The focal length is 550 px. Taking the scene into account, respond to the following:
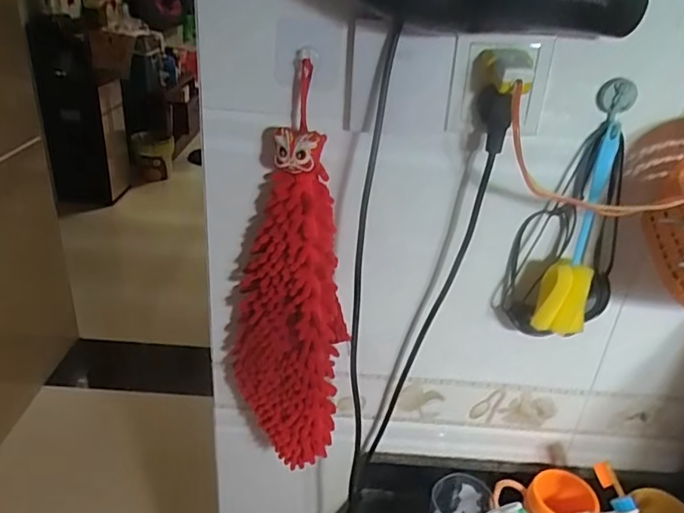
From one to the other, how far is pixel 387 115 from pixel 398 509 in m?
0.540

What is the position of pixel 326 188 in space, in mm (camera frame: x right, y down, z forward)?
(-15, -65, 528)

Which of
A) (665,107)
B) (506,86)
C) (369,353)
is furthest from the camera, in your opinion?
(369,353)

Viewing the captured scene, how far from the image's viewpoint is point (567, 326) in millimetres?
542

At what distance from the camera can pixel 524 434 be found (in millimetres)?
696

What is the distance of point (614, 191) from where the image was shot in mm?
535

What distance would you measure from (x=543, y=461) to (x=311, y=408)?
0.347 m

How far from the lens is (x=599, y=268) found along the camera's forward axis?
0.563m

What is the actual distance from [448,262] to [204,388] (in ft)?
5.018

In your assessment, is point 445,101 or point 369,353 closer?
point 445,101

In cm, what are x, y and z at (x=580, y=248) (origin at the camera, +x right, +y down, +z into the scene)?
(23.8, -0.8, 55.1)

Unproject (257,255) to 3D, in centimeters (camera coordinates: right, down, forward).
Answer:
(-8.4, -0.1, 54.9)

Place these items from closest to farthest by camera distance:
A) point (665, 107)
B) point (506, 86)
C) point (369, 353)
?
point (506, 86), point (665, 107), point (369, 353)

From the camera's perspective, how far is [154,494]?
169.7 centimetres

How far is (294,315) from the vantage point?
1.786 ft

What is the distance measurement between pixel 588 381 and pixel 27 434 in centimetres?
181.5

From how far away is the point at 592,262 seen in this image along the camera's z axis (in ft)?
1.855

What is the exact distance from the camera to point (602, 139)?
498 mm

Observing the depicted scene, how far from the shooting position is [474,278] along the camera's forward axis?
58.8 centimetres

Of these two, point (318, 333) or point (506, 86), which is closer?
point (506, 86)

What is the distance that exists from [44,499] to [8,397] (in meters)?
0.386

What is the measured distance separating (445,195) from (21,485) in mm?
1772
